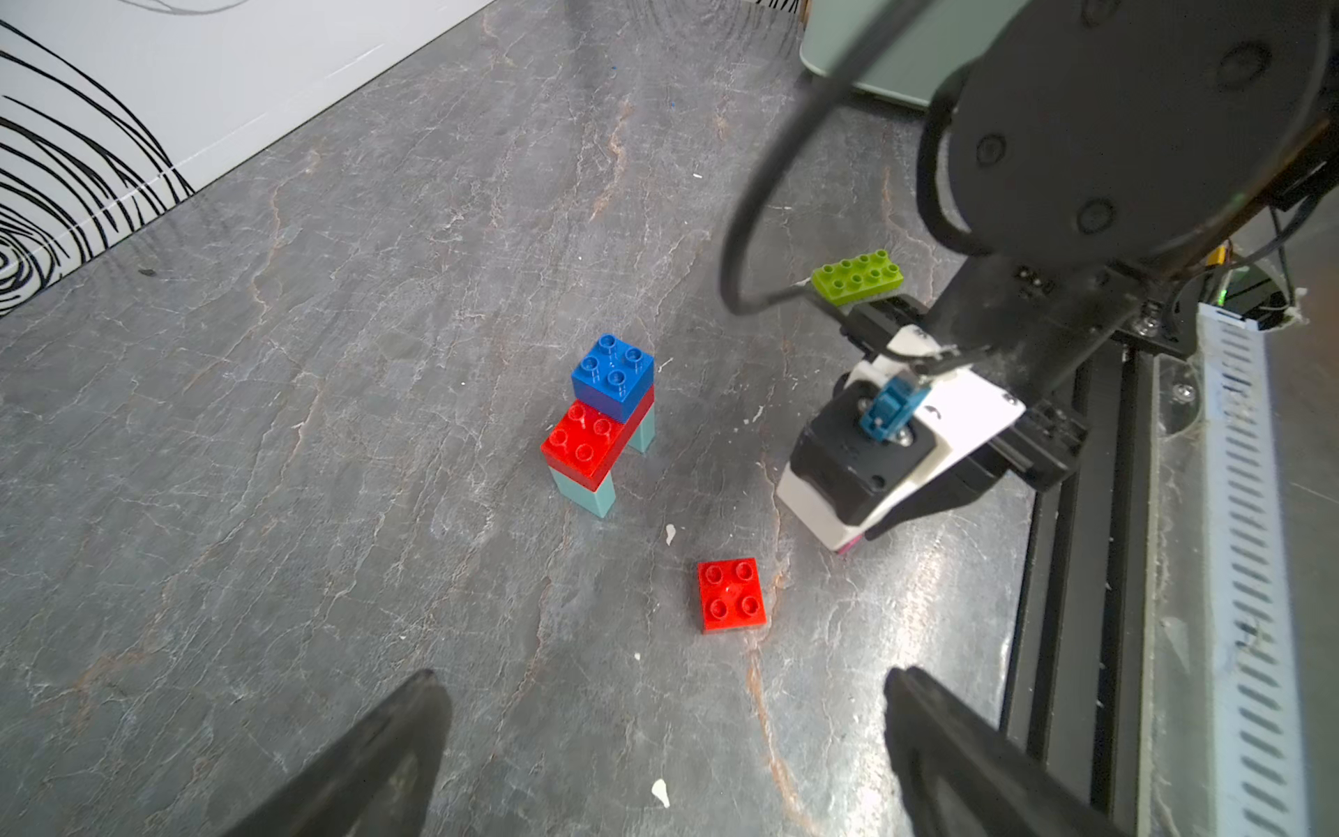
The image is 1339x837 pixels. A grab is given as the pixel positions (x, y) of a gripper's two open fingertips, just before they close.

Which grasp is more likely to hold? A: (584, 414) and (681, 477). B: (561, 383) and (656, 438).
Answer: B

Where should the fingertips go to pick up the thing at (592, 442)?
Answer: [[561, 395], [642, 443]]

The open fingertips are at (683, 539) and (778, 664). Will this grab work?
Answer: Yes

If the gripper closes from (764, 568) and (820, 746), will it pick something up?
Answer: No

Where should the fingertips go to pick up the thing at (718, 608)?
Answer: [[679, 604], [776, 593]]

